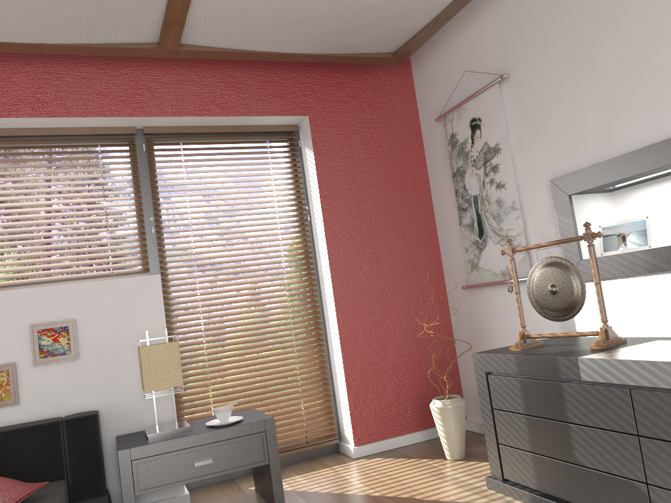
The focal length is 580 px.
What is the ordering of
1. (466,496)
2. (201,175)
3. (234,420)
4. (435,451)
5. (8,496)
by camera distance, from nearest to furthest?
(8,496) → (466,496) → (234,420) → (435,451) → (201,175)

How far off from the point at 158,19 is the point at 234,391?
6.73ft

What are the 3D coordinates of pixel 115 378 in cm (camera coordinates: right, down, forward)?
(-111, 64, 293)

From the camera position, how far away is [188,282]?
3.41 metres

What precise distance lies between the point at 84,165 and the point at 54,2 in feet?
3.38

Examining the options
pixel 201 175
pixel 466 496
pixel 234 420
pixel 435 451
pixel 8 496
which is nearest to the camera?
pixel 8 496

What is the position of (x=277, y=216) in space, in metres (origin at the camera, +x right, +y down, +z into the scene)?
(-0.37, -0.22, 3.67)

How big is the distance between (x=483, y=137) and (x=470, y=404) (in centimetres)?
167

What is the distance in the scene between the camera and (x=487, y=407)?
2.59 meters

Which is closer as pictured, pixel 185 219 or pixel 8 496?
pixel 8 496

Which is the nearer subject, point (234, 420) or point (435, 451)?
point (234, 420)

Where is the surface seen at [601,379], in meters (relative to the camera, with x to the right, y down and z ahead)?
(0.90, 0.44, 1.98)

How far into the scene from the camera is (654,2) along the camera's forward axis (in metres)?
2.28

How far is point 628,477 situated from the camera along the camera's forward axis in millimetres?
1914

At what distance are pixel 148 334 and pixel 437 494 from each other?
1630mm

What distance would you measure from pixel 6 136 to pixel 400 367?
8.63 ft

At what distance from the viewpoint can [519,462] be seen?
242 cm

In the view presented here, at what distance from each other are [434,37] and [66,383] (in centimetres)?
291

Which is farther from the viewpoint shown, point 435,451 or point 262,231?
point 262,231

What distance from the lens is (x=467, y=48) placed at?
3385mm

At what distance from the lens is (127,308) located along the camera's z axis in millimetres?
2999

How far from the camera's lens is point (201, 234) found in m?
3.47

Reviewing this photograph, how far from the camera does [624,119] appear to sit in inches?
96.5
